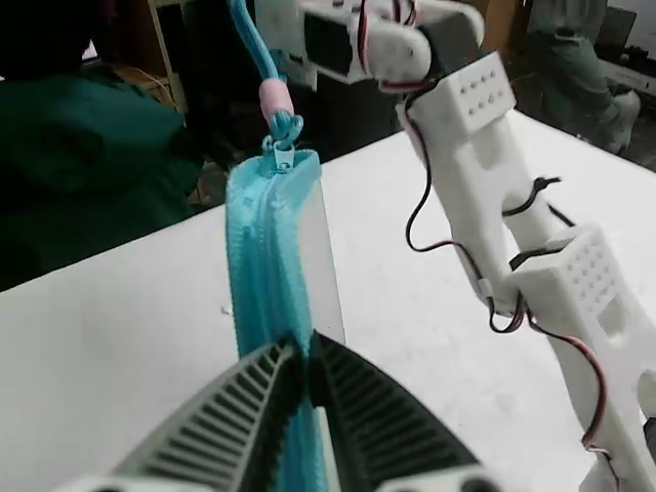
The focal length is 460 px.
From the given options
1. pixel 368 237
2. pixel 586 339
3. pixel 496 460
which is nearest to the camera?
pixel 586 339

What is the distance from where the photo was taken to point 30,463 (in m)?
0.361

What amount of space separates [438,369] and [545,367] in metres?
0.097

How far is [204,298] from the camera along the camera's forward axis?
470mm

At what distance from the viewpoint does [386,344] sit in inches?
17.13

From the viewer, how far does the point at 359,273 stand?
1.626ft

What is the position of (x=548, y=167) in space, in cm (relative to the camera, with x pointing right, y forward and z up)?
(32.4, 65.6, 10.1)

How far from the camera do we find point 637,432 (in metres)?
0.239

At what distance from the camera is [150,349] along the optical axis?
0.431 metres

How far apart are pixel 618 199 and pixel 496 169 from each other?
1.510 feet

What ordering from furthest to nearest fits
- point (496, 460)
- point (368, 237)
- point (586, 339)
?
point (368, 237)
point (496, 460)
point (586, 339)

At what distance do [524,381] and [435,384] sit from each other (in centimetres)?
7.9

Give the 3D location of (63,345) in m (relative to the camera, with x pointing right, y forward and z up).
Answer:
(-0.235, 0.433, -0.098)

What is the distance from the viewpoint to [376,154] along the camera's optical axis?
2.112 ft

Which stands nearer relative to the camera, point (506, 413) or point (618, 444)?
point (618, 444)

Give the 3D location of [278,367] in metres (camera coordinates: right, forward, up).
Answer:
(-0.009, 0.110, -0.030)

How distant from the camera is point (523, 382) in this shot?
41.0 centimetres

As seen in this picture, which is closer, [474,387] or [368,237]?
[474,387]

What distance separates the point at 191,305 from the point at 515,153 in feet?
1.096

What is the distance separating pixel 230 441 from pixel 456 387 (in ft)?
1.173

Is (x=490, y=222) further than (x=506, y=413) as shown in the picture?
No

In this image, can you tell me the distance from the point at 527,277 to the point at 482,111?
0.286 feet

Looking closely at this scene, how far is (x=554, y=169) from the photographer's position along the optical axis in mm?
652
